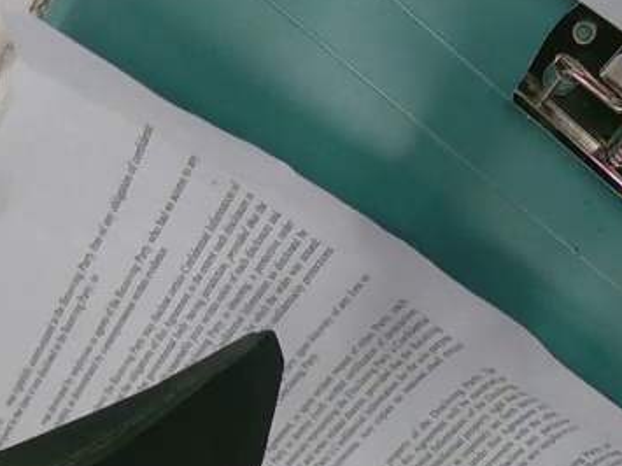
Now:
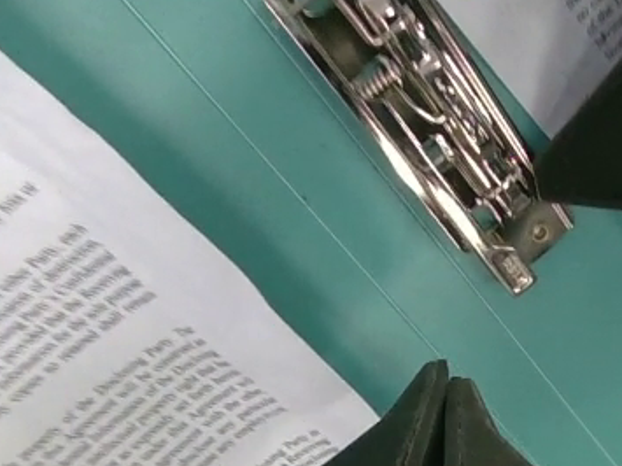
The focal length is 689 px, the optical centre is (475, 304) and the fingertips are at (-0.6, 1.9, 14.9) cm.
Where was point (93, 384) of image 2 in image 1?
[429, 409]
